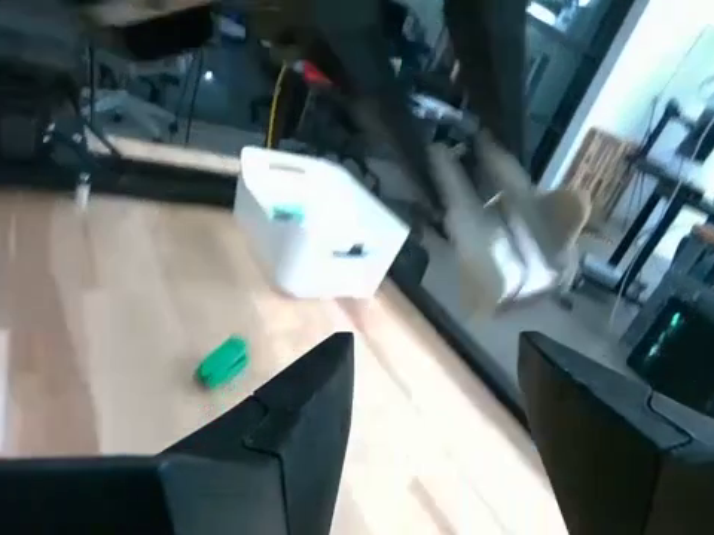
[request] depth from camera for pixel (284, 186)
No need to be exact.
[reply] Approximately 0.60 m.
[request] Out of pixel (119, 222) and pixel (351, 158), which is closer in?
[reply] Pixel (119, 222).
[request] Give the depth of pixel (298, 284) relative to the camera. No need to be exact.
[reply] Approximately 0.48 m.
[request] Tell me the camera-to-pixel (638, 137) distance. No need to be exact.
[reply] Approximately 4.69 m.
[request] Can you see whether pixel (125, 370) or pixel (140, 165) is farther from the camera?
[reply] Pixel (140, 165).
